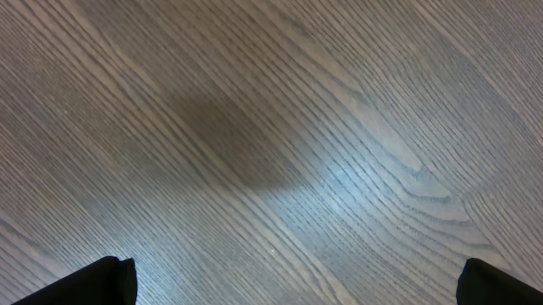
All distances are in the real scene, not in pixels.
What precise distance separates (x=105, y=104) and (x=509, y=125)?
34.1 centimetres

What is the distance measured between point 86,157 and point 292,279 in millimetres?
200

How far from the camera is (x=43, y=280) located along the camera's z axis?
277mm

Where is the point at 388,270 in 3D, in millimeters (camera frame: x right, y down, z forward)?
(104, 106, 282)

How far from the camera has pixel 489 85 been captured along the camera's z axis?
27.1 cm

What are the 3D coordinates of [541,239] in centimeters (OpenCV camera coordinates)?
(24.7, 8.0, 28.2)

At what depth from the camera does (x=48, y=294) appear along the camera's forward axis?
0.073 metres

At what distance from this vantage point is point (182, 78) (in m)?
0.266

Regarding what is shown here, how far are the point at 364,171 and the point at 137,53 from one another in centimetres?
20.8

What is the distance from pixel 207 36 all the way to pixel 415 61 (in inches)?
6.76

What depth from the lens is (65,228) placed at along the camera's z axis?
274mm

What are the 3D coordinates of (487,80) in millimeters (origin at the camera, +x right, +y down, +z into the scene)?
(185, -62, 270)

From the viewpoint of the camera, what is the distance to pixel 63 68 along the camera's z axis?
26.4cm

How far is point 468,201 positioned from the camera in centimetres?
27.8

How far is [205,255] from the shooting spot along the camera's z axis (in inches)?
10.95

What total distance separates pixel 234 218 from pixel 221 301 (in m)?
0.076

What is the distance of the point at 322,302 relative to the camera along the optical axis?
0.283 meters

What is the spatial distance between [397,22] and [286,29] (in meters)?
0.092
